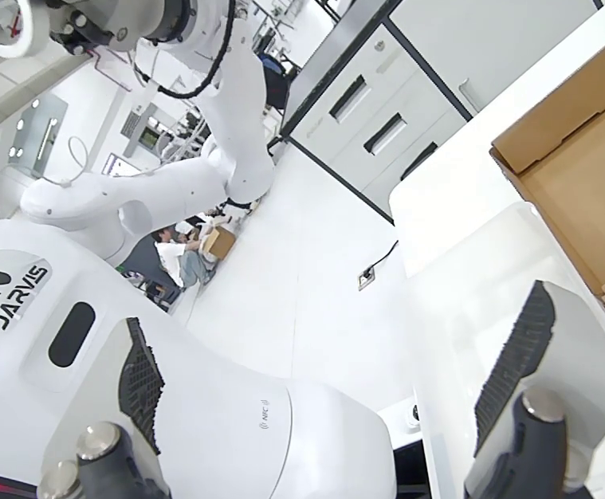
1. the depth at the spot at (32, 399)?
about 303 mm
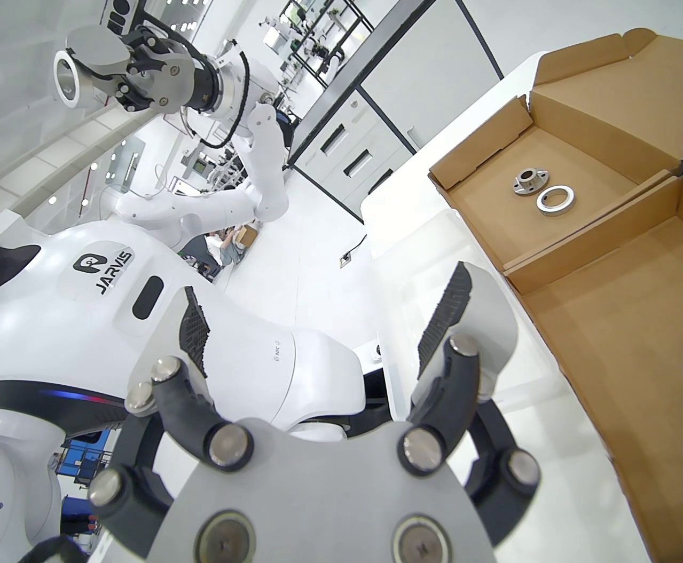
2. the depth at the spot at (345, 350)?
about 601 mm
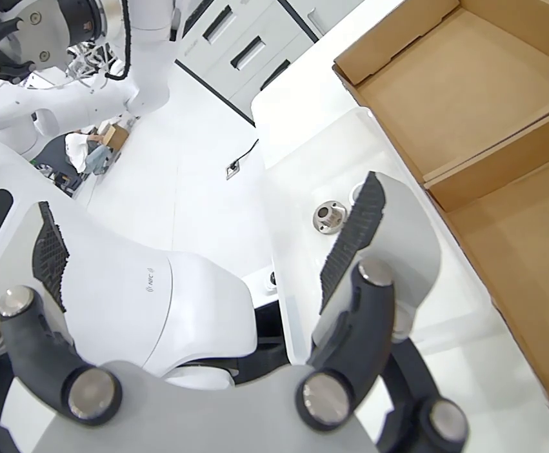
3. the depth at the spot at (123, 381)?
about 58 mm
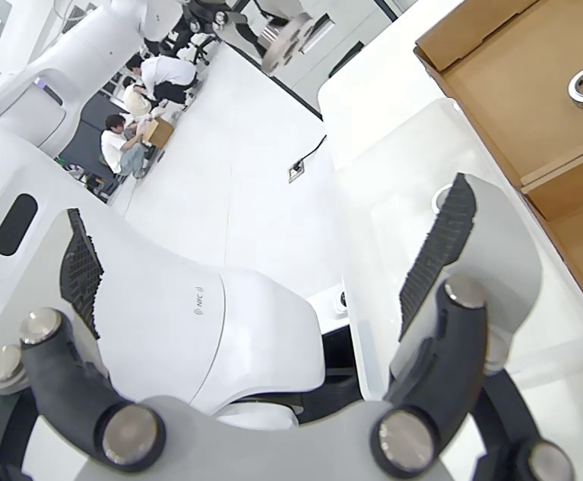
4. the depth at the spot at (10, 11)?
about 4593 mm
